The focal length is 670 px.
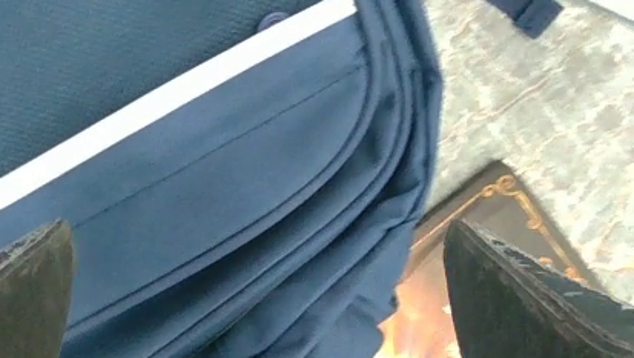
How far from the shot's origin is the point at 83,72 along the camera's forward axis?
23.5 cm

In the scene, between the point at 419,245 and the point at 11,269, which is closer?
the point at 11,269

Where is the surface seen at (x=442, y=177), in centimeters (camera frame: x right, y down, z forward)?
(6.6, -0.1, 36.1)

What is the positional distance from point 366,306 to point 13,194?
0.467ft

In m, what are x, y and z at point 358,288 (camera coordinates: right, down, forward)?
(0.016, 0.042, 0.262)

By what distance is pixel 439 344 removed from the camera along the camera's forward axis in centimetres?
34.1

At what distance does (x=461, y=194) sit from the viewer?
35.5 centimetres

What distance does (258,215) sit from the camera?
242 mm

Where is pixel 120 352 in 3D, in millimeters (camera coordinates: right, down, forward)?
(-70, 62, 234)

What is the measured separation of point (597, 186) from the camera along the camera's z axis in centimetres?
37.8

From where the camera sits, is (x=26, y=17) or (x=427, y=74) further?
(x=427, y=74)

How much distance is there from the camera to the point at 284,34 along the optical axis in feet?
0.798

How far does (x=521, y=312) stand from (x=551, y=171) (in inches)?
11.19

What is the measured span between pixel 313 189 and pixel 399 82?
5.8 cm

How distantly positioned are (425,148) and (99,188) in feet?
0.425

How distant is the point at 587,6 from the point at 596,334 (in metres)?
0.345

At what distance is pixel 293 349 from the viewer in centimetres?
24.5

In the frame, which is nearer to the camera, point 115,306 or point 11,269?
point 11,269

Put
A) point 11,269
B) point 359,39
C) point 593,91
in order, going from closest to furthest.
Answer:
point 11,269 → point 359,39 → point 593,91

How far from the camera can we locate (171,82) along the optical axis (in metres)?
0.232

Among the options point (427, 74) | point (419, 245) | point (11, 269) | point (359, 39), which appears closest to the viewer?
point (11, 269)

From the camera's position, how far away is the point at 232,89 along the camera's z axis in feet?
0.793

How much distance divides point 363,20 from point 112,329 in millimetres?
146
